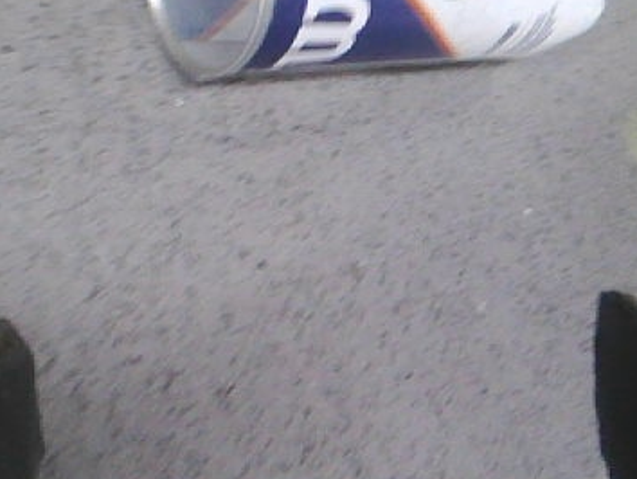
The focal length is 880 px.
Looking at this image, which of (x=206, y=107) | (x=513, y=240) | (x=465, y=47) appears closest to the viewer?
(x=206, y=107)

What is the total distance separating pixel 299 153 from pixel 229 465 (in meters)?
0.123

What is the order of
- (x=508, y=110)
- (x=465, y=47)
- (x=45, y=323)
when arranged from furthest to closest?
1. (x=508, y=110)
2. (x=465, y=47)
3. (x=45, y=323)

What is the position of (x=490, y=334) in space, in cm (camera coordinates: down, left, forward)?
(3.9, -7.1, 36.9)

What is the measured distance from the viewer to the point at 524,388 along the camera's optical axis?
369 mm

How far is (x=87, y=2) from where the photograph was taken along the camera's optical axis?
1.038ft

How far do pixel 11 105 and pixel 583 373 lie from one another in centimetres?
26.1

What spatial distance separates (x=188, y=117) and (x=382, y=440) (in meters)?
0.135

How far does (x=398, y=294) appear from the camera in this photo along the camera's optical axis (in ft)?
1.144

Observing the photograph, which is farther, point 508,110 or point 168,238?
point 508,110

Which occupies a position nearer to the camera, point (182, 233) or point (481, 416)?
point (182, 233)

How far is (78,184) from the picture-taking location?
28.9cm

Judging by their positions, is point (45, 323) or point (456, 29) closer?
point (45, 323)

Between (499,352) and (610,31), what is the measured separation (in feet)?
0.788

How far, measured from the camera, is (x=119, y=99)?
309 mm

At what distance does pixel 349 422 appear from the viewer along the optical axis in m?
0.315

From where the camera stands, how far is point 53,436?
25.7 cm

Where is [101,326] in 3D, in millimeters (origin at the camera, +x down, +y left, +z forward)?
(27, 67, 276)

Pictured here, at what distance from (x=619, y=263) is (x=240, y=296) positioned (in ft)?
0.705

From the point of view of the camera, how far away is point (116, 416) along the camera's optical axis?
26.9 centimetres

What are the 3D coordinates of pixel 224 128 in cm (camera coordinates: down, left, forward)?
(-4.2, 3.6, 33.0)

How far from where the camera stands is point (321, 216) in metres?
0.341

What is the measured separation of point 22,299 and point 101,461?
53 mm
